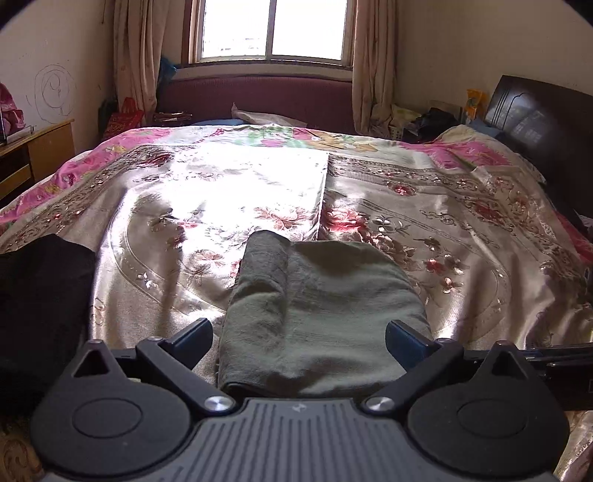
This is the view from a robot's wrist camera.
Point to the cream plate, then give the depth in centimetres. Cream plate not visible.
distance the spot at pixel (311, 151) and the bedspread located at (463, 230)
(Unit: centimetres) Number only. 52.9
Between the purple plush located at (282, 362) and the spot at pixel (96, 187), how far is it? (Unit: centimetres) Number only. Not visible.
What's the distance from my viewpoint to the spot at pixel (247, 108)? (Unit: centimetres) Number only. 191.8
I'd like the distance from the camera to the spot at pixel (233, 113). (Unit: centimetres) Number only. 186.9
